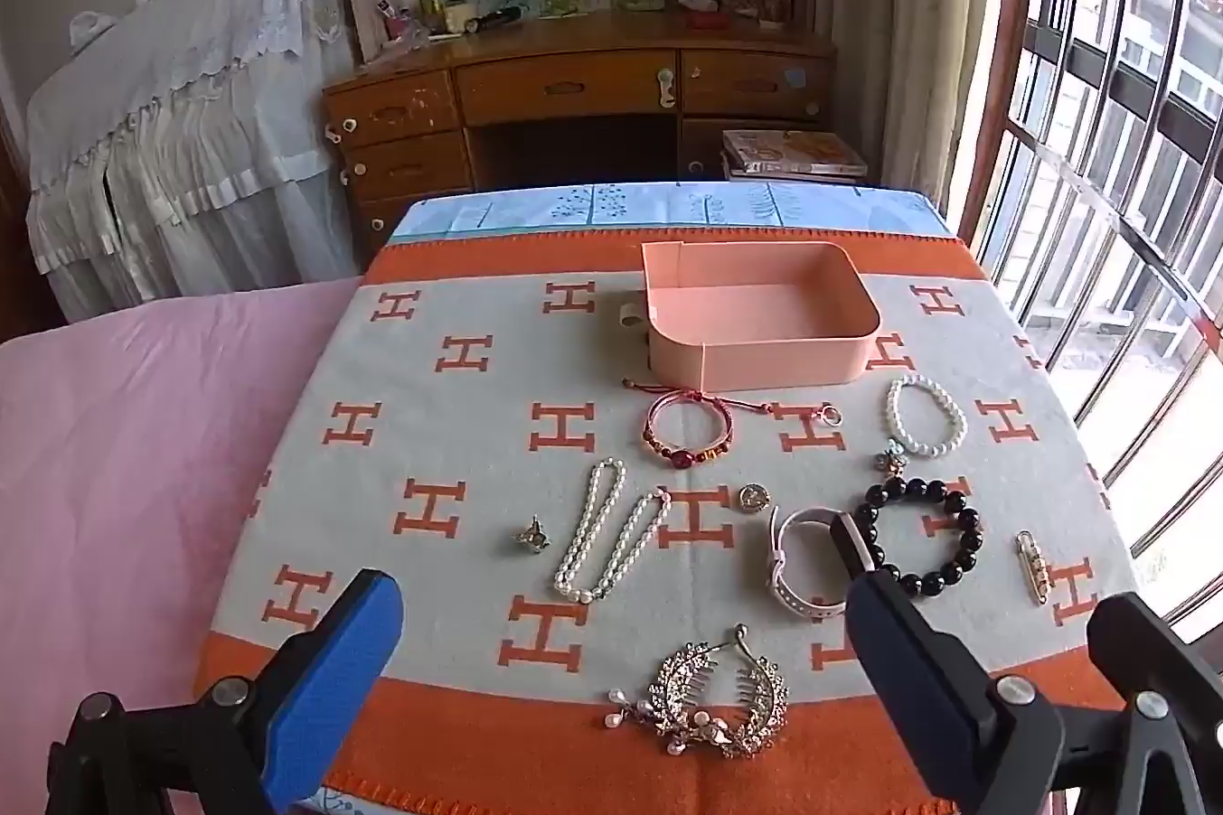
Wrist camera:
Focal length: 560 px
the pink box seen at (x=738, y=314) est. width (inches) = 7.4
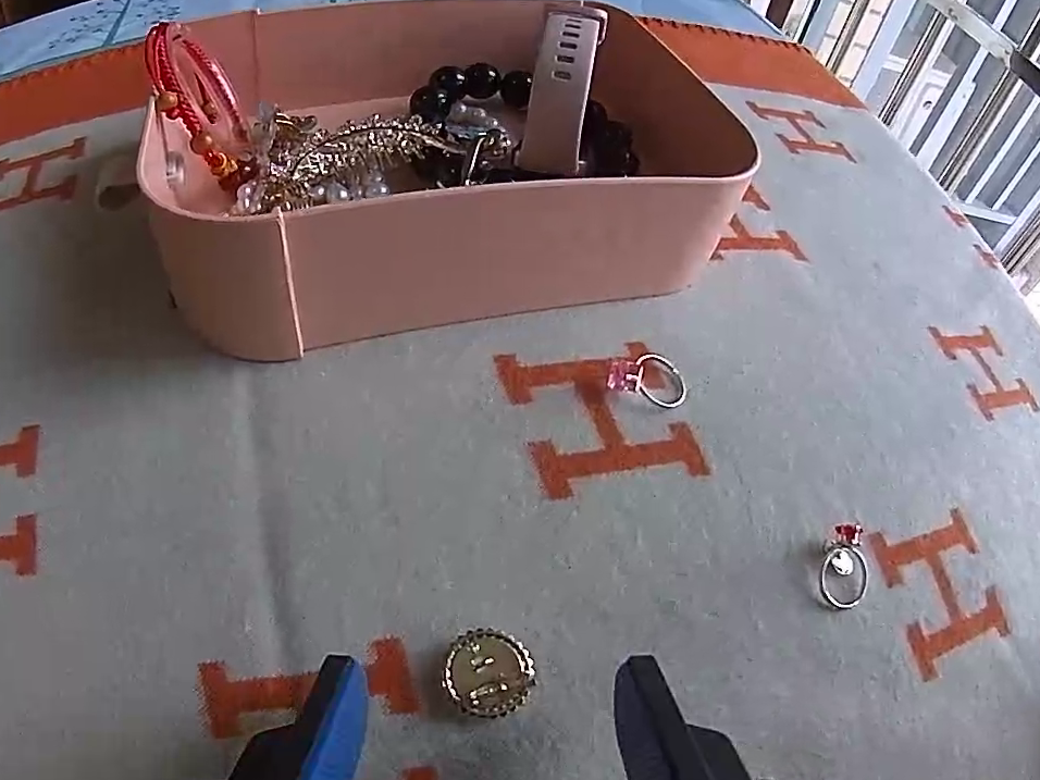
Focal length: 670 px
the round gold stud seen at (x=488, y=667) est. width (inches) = 0.8
